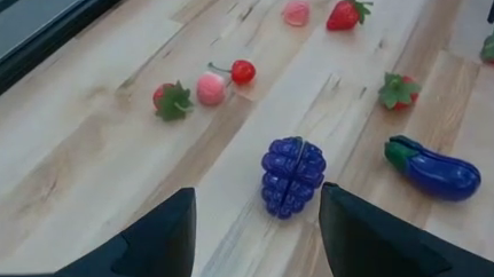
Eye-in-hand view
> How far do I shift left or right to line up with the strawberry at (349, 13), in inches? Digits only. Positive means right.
5.1
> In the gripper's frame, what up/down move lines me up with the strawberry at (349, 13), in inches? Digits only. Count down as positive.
-1.8
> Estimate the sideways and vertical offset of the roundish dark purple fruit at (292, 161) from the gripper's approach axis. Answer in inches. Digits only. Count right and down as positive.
[1.7, 2.3]
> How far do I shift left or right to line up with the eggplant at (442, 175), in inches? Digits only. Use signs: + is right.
6.5
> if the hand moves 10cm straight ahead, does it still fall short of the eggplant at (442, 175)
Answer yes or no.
yes
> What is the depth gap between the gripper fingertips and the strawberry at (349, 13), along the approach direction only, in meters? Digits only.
0.335
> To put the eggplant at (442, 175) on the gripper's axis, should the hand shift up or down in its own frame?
down
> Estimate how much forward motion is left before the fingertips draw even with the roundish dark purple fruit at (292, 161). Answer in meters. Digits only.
0.161
